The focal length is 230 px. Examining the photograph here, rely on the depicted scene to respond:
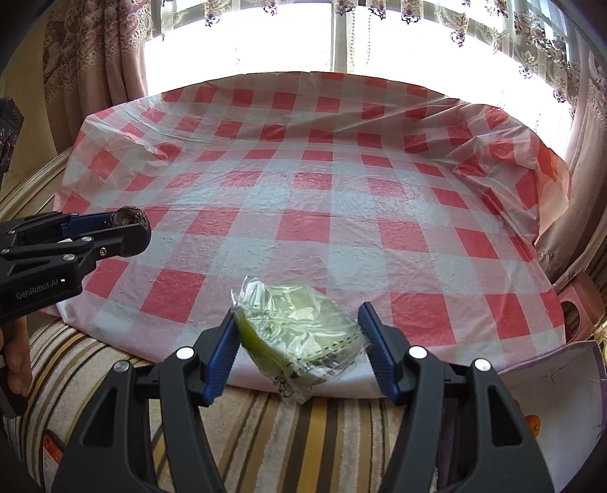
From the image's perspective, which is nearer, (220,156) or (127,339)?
(127,339)

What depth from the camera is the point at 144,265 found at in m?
0.220

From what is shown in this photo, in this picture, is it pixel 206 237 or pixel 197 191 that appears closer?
pixel 206 237

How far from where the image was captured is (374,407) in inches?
5.40

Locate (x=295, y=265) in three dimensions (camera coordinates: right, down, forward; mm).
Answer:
(-6, 15, 221)

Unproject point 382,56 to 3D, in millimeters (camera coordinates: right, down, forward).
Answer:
(227, -550, 465)

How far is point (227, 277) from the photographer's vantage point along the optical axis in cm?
21.1

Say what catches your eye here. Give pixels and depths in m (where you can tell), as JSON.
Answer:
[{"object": "purple-edged white box", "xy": [562, 383]}, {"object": "pink stool", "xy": [577, 300]}, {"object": "striped rug", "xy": [266, 436], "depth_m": 0.106}, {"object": "orange fruit", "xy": [533, 424]}, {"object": "dark fruit", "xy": [129, 220]}]

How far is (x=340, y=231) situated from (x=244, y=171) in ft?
0.705

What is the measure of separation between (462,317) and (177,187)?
432 mm

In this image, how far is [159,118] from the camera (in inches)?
17.93

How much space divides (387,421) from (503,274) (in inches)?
8.59

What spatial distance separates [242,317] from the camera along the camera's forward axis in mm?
97

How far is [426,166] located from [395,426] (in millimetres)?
463

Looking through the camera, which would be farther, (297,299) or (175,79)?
(175,79)

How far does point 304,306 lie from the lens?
11.0cm

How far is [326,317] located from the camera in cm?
10.5

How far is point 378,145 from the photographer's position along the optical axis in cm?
48.4
